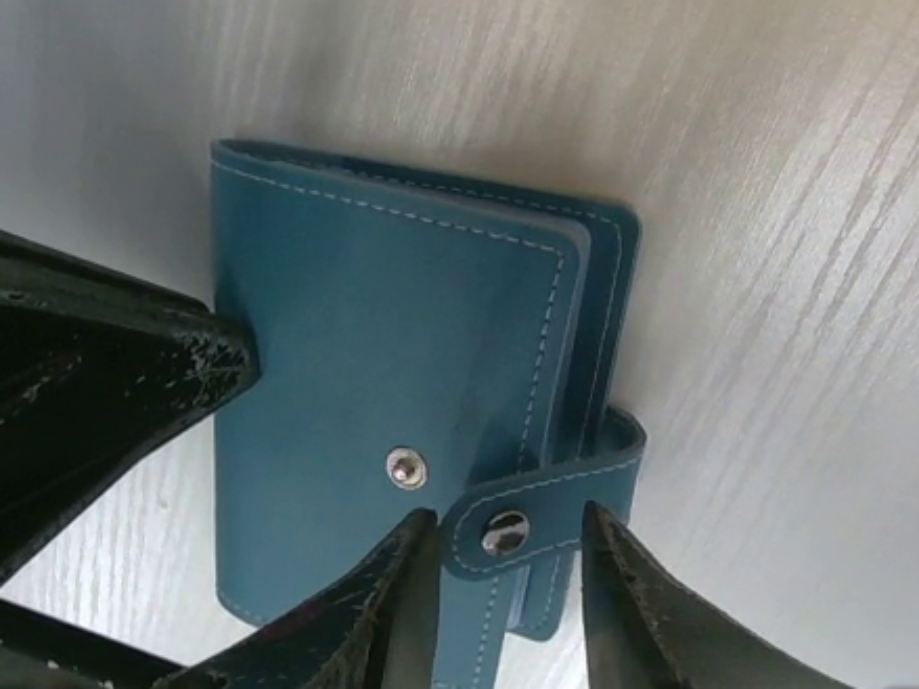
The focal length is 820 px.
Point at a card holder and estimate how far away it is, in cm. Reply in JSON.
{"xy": [436, 313], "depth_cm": 14.6}
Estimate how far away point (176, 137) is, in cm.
16.0
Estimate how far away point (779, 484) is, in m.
0.177
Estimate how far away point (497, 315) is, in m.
0.143
